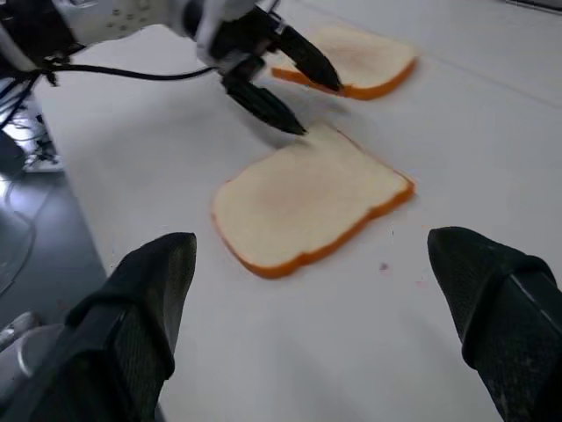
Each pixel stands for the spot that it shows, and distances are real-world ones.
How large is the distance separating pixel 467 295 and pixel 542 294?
0.019 meters

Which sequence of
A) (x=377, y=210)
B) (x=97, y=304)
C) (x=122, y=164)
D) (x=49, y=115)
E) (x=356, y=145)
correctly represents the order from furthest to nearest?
(x=49, y=115), (x=122, y=164), (x=356, y=145), (x=377, y=210), (x=97, y=304)

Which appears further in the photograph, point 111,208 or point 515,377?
point 111,208

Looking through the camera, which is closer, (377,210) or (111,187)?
(377,210)

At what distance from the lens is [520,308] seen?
6.3 centimetres

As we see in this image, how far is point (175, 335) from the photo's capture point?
0.079 meters

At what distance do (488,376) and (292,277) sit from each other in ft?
0.551

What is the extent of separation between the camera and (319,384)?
194 mm

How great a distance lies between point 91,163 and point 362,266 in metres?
0.295

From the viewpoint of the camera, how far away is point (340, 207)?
262 millimetres

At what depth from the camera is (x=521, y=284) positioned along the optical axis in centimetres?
6.4

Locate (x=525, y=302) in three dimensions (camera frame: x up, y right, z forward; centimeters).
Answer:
(-1.6, 4.4, 6.2)

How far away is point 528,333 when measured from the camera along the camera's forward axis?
61 millimetres

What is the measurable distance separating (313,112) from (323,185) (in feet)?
0.329

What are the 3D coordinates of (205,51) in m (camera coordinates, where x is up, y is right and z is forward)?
(0.133, -0.060, 0.288)

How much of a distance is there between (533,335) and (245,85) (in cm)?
28.2

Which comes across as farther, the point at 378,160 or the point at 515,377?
the point at 378,160

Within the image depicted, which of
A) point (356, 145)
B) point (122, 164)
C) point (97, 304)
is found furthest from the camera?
point (122, 164)

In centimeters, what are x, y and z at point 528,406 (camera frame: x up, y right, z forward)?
(-3.5, 4.5, 6.2)

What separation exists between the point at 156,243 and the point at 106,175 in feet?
0.978

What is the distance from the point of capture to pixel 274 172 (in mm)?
295

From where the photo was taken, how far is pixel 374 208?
25.6 centimetres

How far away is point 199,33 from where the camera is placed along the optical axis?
0.283m
